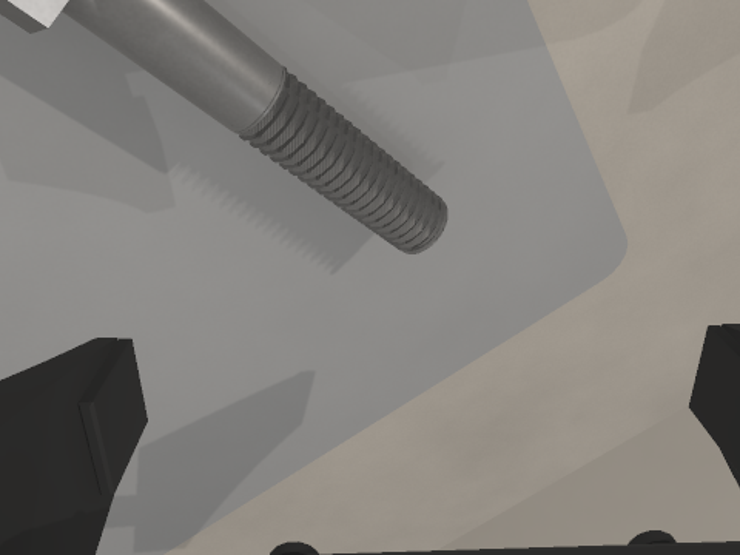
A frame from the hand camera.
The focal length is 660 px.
In the wrist camera view, aligning the jaws with the bolt takes a move of 2.8 centimetres left and 4.2 centimetres up.
The fingertips would come level with the bolt after a forward move of 2.2 centimetres.
Depth aside, aligning with the spot at pixel <164, 56> needs a move of 4.2 centimetres left and 5.1 centimetres up.
The spot at pixel <156, 131> lies to the gripper's left.
